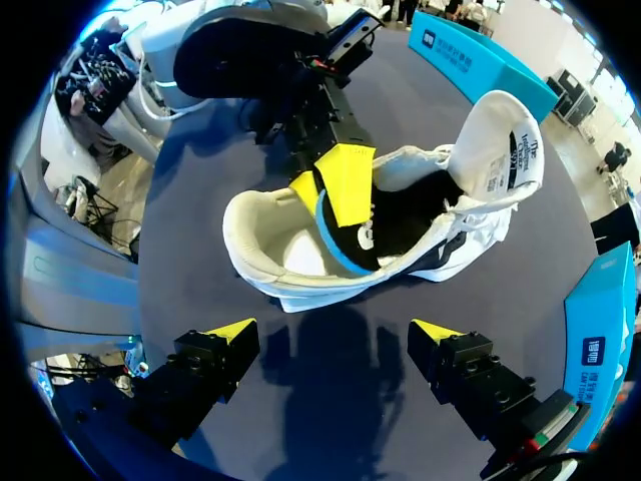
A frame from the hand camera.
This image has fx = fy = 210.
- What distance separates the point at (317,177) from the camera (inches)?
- 4 in
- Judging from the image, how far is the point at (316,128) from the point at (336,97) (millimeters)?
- 22 mm
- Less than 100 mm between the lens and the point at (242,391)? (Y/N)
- N
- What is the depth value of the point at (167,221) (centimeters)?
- 22 cm
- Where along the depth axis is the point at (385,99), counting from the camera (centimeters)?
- 29 cm
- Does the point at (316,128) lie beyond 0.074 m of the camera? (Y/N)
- Y
